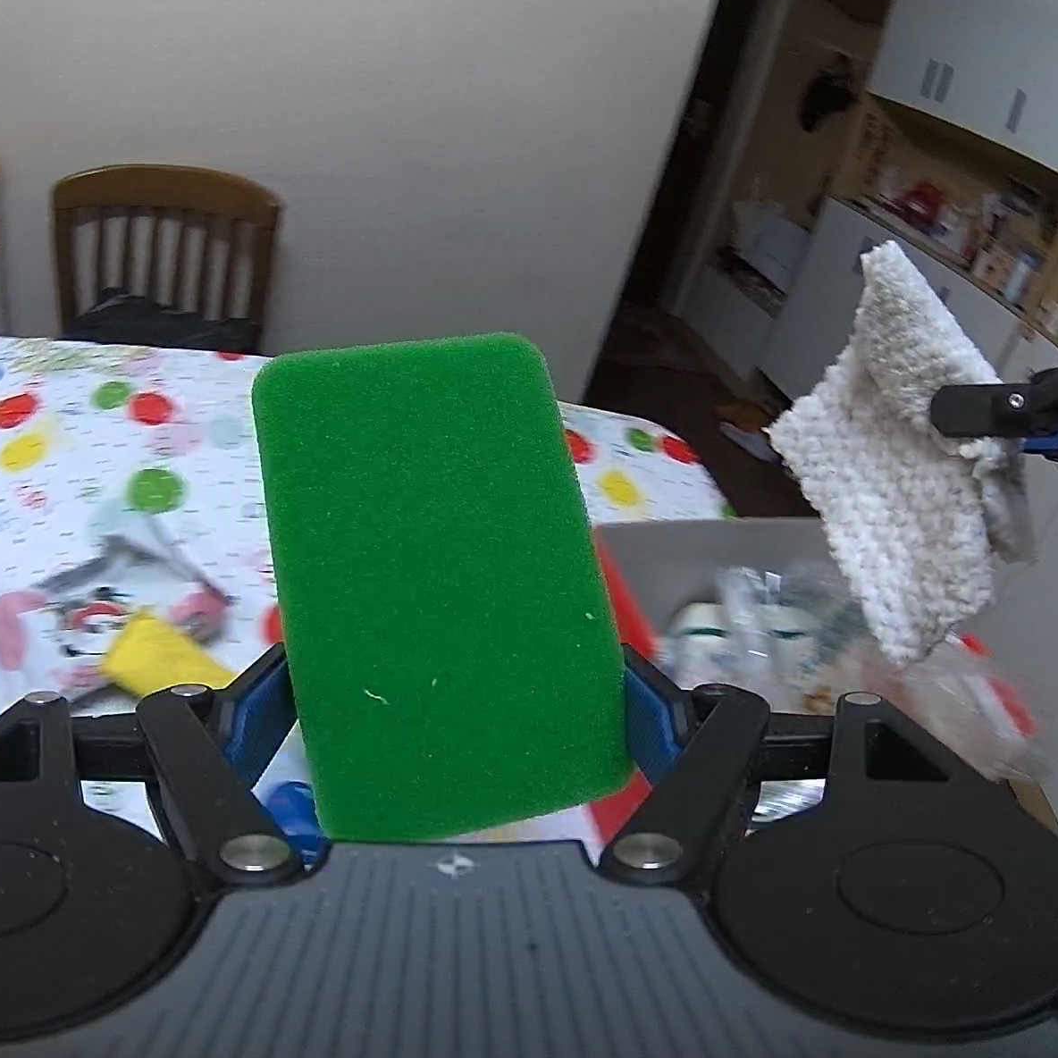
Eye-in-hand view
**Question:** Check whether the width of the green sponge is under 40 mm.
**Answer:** No

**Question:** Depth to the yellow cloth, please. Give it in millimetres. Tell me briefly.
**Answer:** Roughly 305 mm from the viewpoint.

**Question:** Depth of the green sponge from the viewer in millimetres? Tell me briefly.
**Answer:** Somewhere near 121 mm.

